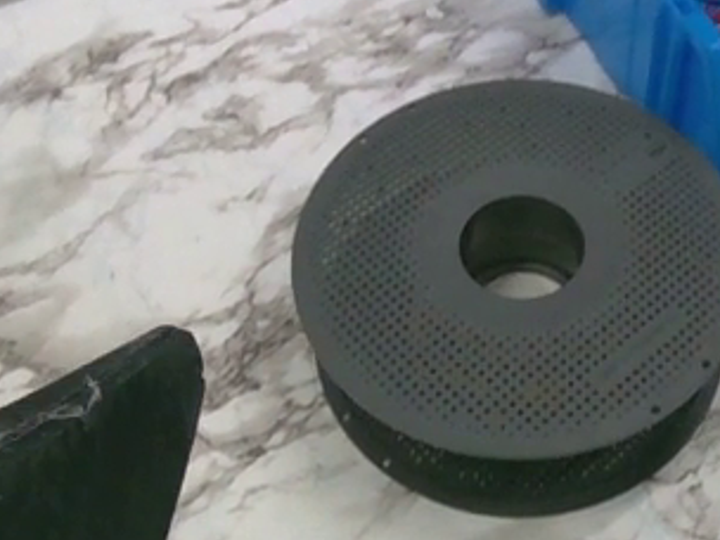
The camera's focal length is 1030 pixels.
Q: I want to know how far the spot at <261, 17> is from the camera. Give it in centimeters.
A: Around 64cm.
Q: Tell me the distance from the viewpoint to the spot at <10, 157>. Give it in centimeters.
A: Around 60cm.
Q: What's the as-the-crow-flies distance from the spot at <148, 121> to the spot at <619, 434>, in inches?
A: Around 13in.
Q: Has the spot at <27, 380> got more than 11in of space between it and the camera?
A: Yes.
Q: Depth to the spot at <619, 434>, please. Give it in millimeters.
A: Around 389mm.
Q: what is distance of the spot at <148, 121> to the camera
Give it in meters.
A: Around 0.60m.
